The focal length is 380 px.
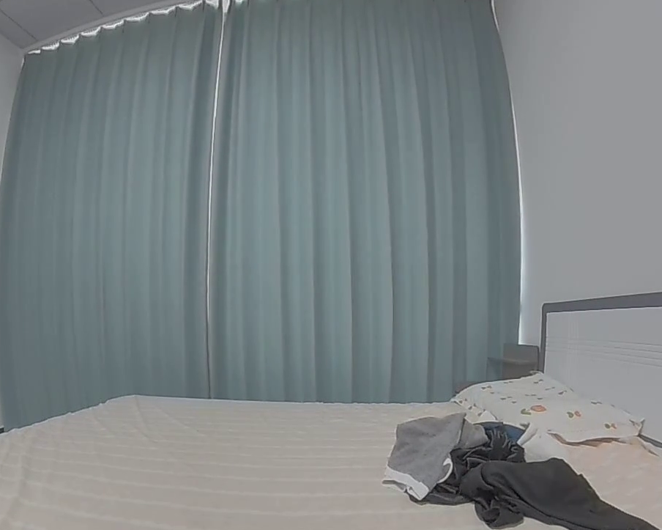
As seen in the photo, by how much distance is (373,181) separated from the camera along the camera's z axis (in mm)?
2100

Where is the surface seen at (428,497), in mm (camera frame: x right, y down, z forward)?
(192, 426, 614)

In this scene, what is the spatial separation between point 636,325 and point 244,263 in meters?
1.78

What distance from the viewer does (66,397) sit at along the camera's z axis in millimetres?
1981

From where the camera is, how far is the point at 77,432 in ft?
3.25

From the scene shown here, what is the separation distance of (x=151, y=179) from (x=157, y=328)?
34.72 inches

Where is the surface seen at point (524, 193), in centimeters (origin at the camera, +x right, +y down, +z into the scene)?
(103.2, -41.8, 197.9)

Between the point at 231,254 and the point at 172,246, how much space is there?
35.2 cm

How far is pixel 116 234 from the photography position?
2115mm

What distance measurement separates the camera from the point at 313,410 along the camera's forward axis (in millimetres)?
1457

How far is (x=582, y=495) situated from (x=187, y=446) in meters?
0.96

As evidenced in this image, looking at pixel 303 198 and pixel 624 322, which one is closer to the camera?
pixel 624 322

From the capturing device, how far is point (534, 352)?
66.33 inches

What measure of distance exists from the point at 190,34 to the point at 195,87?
447 millimetres

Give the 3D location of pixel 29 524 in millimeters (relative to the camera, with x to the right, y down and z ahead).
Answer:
(-517, 403, 425)

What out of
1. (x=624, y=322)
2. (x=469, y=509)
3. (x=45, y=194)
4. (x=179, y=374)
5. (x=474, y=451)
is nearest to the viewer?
(x=469, y=509)

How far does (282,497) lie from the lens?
0.63m

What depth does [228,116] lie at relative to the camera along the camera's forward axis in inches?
86.24

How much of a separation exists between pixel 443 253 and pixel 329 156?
0.80 meters

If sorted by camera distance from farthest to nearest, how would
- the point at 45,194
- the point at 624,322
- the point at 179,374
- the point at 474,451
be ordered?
the point at 45,194
the point at 179,374
the point at 624,322
the point at 474,451

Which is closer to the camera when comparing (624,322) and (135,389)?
(624,322)

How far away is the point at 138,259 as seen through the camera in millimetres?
2085
